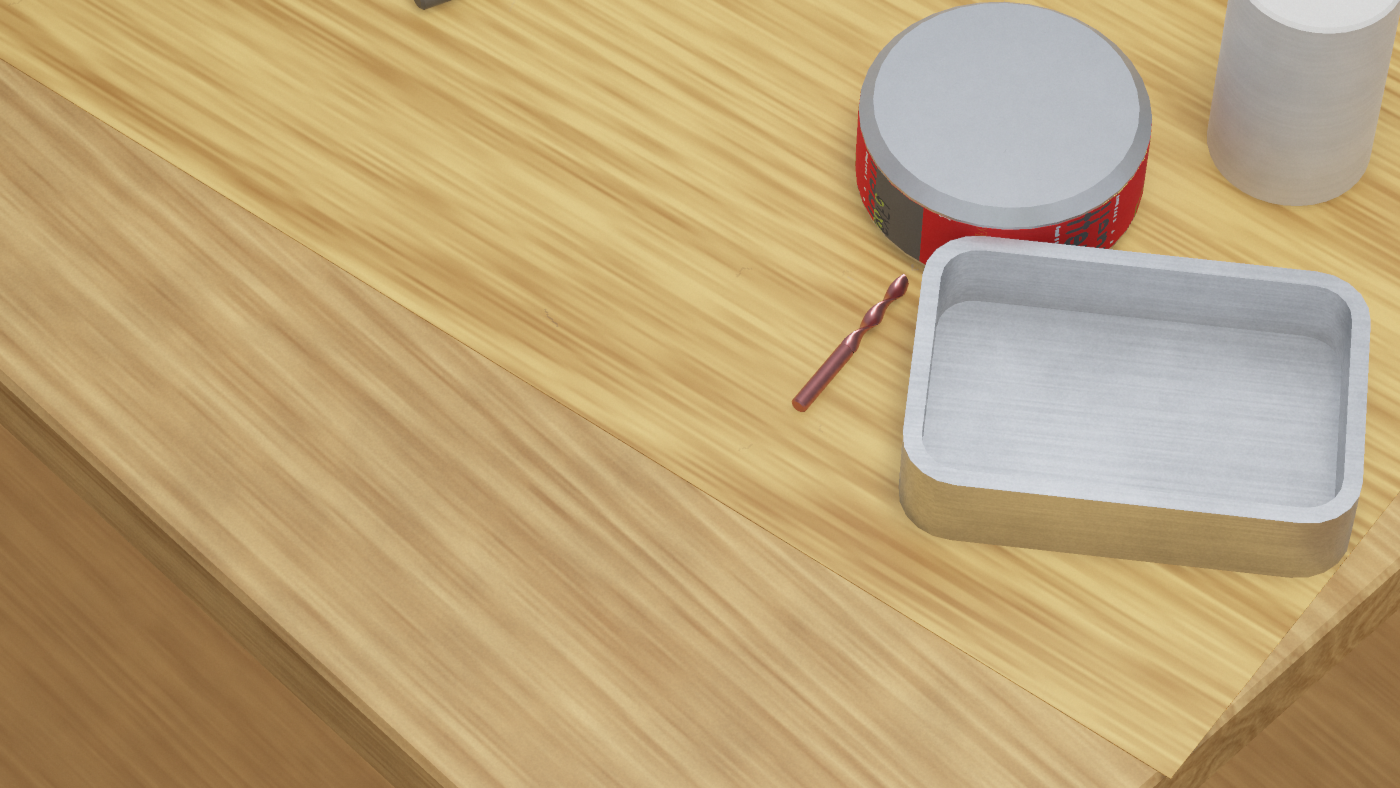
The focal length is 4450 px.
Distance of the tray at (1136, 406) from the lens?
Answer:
1.26 metres
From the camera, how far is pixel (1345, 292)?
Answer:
1.26 metres
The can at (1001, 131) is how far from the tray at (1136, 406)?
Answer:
0.09 metres
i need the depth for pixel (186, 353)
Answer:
1.28 metres
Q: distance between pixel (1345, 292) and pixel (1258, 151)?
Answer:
0.06 metres
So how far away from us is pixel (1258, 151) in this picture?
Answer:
1.29 metres
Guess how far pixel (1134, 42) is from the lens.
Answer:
1.35 metres
